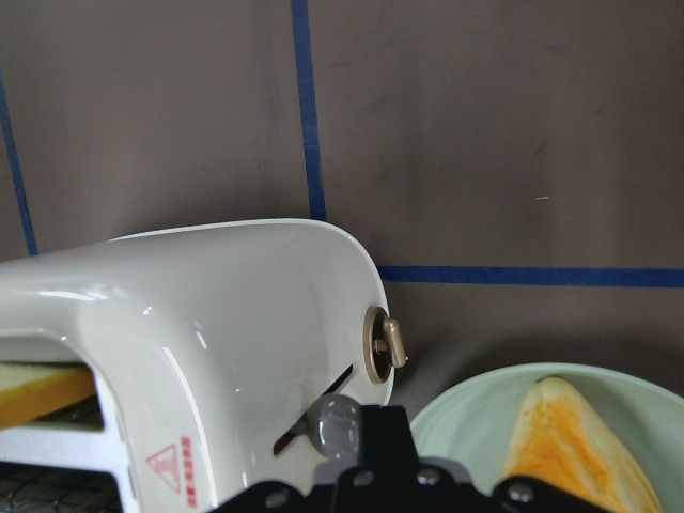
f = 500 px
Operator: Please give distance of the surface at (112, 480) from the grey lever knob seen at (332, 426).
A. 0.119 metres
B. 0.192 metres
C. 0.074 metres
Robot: A
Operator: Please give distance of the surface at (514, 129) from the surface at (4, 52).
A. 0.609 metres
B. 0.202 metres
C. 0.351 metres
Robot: C
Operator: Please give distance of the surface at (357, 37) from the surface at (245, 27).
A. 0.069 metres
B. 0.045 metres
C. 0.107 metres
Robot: A
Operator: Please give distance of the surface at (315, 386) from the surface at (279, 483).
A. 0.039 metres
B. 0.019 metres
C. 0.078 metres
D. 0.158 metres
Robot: C
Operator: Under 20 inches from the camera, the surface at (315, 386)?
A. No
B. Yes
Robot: B
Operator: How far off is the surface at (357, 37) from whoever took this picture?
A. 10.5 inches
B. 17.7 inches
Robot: A
